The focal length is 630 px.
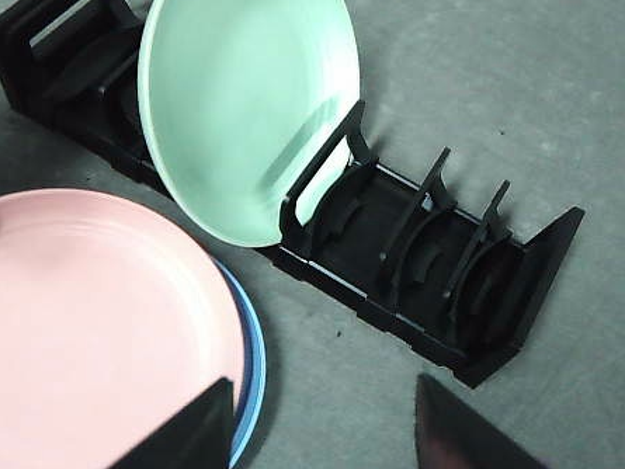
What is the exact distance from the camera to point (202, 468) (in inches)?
3.83

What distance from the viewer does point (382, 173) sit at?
485mm

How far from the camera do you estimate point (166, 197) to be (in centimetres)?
47.2

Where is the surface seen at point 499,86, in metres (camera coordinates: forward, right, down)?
(0.573, 0.169, -0.134)

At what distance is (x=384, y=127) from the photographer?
53.3 cm

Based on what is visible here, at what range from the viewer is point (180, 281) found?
1.391ft

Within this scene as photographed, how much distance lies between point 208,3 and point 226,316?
191 millimetres

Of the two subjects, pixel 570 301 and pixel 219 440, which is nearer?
pixel 219 440

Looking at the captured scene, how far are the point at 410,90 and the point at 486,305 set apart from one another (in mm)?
214

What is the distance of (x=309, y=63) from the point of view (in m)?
0.469

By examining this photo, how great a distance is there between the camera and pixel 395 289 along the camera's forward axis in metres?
0.427

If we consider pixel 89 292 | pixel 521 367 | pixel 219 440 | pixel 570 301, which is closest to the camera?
pixel 219 440

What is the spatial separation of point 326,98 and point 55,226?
0.212 m

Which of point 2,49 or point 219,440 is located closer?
point 219,440

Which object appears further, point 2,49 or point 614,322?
point 614,322

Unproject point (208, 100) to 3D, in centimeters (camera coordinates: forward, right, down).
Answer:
(40.0, -6.5, -8.4)

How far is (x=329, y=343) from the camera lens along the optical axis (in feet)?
1.419

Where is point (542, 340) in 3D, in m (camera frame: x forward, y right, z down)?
(0.454, 0.166, 0.077)

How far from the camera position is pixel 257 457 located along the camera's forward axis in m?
0.390

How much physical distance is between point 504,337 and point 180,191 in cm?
21.1

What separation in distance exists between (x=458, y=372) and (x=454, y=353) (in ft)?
0.060

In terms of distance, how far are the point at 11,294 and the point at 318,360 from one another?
19.6cm

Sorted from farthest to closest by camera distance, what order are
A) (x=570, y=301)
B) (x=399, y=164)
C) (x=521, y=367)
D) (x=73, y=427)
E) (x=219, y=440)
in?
1. (x=399, y=164)
2. (x=570, y=301)
3. (x=521, y=367)
4. (x=73, y=427)
5. (x=219, y=440)
